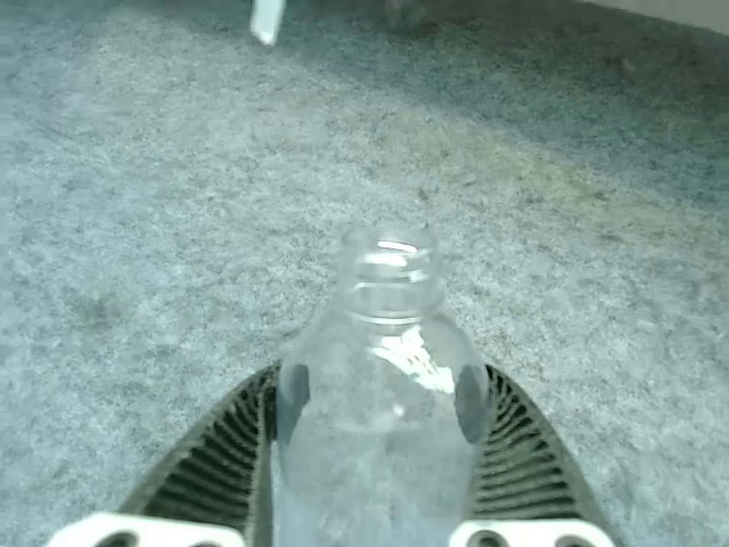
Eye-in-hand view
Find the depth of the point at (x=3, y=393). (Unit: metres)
0.210
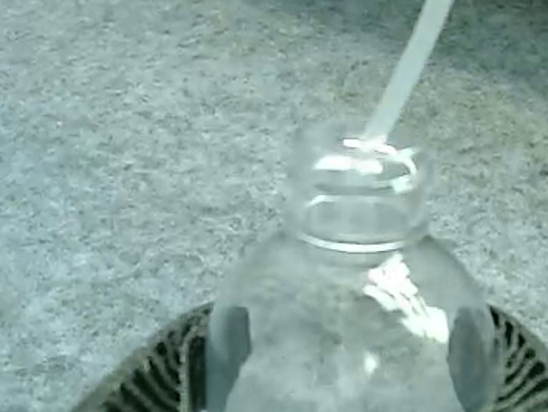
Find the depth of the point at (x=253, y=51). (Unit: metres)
0.338
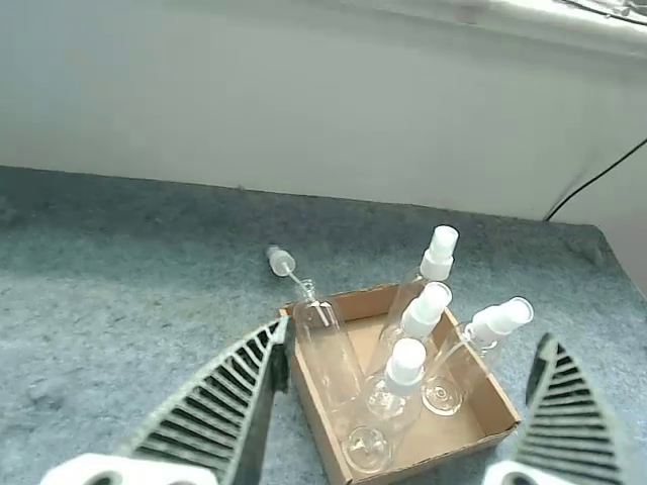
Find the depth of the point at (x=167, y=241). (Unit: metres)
0.467
